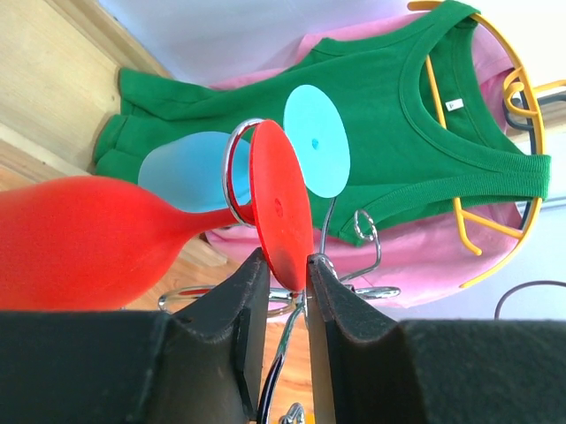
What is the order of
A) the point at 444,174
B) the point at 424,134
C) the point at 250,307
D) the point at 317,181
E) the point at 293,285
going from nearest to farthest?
the point at 250,307
the point at 293,285
the point at 317,181
the point at 444,174
the point at 424,134

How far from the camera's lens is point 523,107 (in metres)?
0.361

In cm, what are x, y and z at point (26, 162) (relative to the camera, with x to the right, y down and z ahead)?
(-26.7, -5.4, 34.8)

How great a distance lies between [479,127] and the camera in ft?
1.225

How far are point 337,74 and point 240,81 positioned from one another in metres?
0.178

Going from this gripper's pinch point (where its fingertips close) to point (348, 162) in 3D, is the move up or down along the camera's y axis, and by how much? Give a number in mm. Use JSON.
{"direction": "up", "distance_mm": 57}

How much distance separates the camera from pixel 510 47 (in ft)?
1.231

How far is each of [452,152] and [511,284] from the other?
2.252 ft

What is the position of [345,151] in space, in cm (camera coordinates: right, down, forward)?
(4.2, -4.6, 25.2)

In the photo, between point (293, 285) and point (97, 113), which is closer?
point (293, 285)

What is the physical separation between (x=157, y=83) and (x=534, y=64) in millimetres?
606

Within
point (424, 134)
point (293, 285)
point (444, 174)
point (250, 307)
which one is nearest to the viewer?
point (250, 307)

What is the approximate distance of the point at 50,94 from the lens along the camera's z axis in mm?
408

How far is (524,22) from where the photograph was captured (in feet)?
1.670

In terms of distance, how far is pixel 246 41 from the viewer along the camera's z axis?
22.12 inches

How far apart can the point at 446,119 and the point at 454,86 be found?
1.86 inches

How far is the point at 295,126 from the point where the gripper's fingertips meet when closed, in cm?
9.8

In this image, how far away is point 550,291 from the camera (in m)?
0.817

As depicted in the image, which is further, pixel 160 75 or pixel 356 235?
pixel 160 75

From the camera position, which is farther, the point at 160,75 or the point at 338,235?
the point at 160,75

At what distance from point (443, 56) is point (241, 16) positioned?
30.2 centimetres

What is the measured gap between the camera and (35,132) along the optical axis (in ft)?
1.264

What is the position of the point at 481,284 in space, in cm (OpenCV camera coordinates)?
(50.7, 18.3, 89.8)

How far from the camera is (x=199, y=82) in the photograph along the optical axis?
2.106 feet

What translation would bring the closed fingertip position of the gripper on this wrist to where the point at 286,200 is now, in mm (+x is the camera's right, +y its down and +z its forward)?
(0, -25, 2)

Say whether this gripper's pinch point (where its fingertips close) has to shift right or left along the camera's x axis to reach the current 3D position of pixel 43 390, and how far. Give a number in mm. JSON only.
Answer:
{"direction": "left", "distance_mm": 21}

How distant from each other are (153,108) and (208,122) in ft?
0.272
